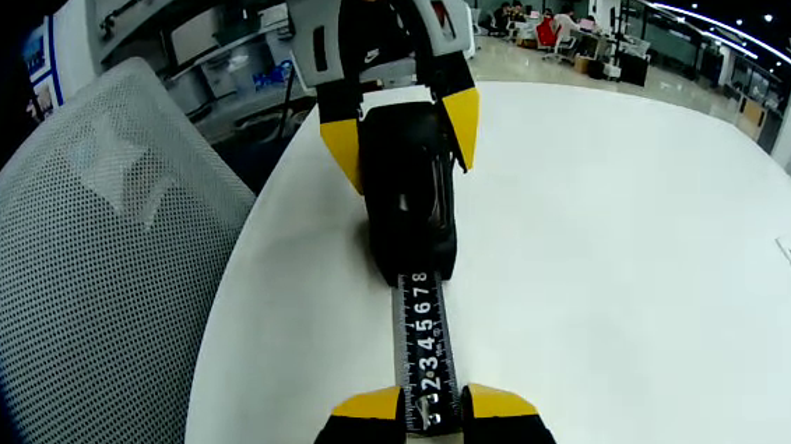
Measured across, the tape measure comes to 0.025 m.
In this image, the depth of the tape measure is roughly 0.124 m.
